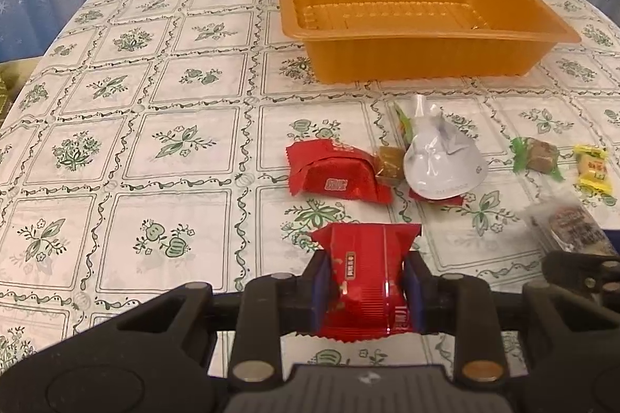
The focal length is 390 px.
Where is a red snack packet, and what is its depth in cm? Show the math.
Location: (324, 166)
Edge pixels: (336, 196), (342, 143)
Size in the image = sqrt((342 - 336)**2 + (196 - 143)**2) = 53 px
True size ~ 3.3 cm
Depth = focal length * true size / size in the image = 390 * 3.3 / 53 = 24.3 cm
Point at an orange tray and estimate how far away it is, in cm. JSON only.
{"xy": [371, 14], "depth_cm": 42.2}
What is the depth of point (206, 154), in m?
0.261
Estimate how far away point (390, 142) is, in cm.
28.5
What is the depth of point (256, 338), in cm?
7.1
